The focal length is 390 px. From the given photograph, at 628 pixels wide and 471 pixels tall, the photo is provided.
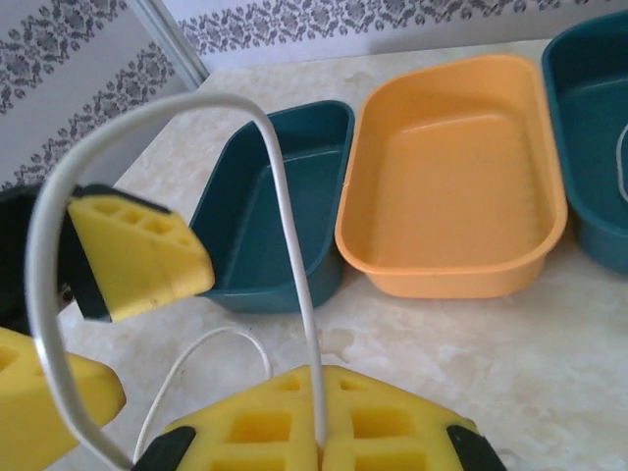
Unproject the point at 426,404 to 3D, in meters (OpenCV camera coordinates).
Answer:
(0.021, 0.031, 0.071)

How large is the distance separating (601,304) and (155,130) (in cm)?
76.3

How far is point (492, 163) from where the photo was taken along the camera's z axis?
14.61 inches

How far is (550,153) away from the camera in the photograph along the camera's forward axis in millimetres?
278

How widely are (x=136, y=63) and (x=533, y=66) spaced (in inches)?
26.29

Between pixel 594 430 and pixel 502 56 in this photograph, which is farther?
pixel 502 56

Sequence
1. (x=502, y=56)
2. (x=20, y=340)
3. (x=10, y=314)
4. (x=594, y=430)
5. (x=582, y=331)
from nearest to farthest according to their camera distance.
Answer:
1. (x=20, y=340)
2. (x=10, y=314)
3. (x=594, y=430)
4. (x=582, y=331)
5. (x=502, y=56)

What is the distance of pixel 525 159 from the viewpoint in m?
0.35

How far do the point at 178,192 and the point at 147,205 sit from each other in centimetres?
42.5

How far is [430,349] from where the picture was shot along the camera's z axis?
11.70 inches

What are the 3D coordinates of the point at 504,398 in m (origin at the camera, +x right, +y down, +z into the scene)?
(0.129, 0.108, 0.259)

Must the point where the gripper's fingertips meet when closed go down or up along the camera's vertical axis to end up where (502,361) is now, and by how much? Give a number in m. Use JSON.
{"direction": "down", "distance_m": 0.051}

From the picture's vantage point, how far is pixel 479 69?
1.243 feet

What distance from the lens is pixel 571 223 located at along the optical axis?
0.28 meters

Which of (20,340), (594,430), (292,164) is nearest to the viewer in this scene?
(20,340)

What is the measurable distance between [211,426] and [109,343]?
0.44 metres

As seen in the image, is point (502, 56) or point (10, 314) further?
point (502, 56)

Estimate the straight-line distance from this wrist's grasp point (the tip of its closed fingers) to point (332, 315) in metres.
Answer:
0.26

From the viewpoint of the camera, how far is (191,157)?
2.013ft

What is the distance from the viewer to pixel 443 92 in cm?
40.6

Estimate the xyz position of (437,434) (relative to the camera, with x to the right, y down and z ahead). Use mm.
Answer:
(20, 31, 61)

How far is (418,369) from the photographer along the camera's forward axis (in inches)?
11.51

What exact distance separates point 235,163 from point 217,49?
1.279 ft

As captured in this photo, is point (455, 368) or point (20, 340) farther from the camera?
point (455, 368)

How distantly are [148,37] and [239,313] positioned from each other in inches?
24.03

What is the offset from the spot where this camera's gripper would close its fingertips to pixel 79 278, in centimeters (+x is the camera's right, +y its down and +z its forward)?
(-10.2, -1.9, 7.3)

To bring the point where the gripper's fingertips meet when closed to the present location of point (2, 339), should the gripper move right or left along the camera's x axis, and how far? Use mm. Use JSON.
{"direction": "left", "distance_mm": 80}
